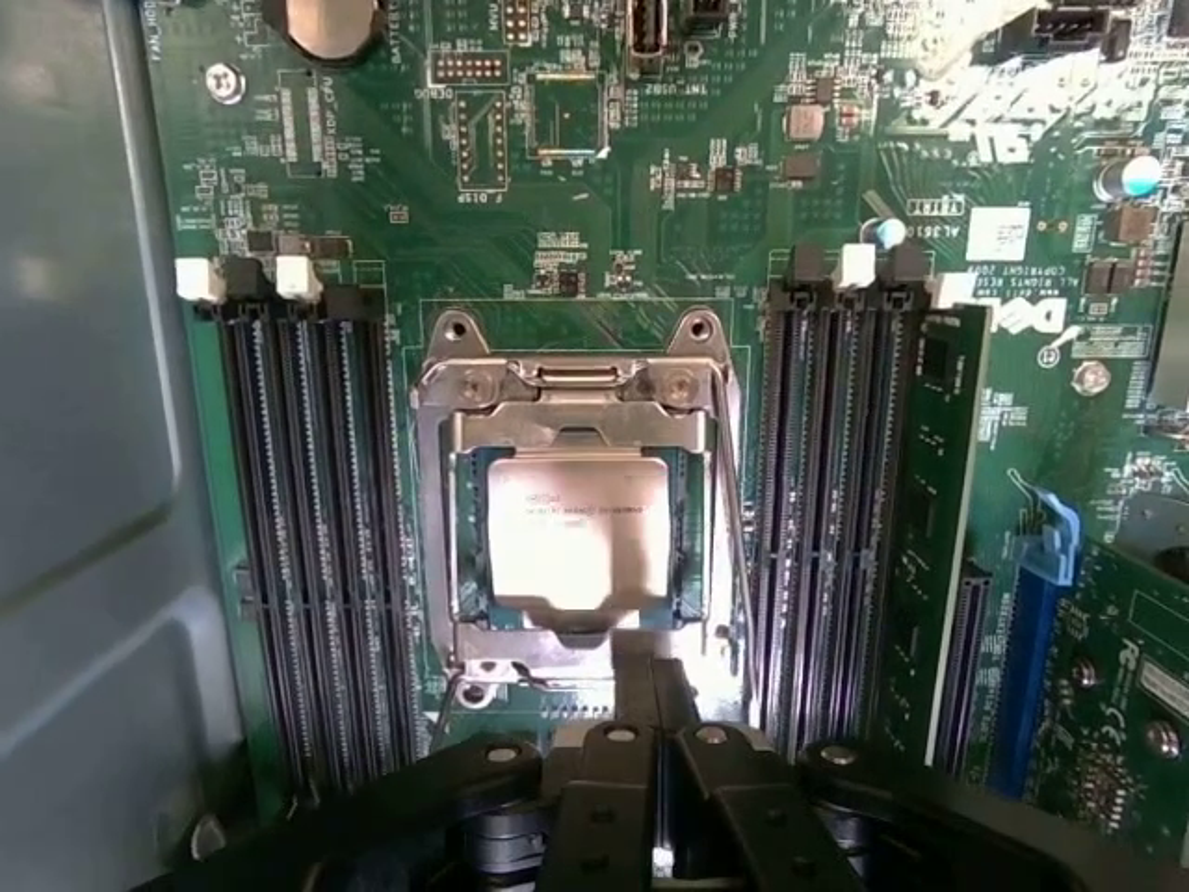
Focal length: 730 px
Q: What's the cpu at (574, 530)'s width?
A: 4.3 cm
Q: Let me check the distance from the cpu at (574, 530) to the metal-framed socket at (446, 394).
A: 4.3 cm
